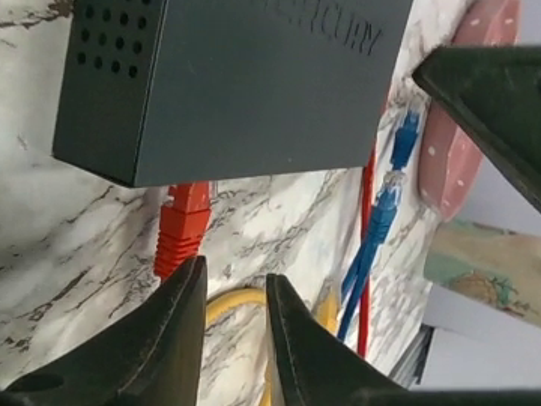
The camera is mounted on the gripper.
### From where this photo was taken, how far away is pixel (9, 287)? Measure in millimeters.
The depth is 136 millimeters.

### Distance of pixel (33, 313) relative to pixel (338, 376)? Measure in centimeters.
Best guess: 9.3 centimeters.

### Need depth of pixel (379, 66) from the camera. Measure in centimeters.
The camera is 23.6 centimeters from pixel (379, 66).

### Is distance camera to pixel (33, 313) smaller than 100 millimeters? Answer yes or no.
no

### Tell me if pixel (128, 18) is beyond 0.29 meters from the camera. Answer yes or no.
no

